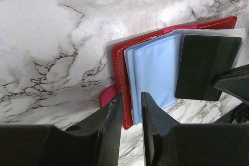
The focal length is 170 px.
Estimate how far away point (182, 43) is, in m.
0.173
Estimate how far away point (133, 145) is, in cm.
22.7
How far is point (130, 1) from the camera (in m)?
0.137
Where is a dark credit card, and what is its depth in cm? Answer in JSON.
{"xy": [207, 66], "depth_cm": 18.2}
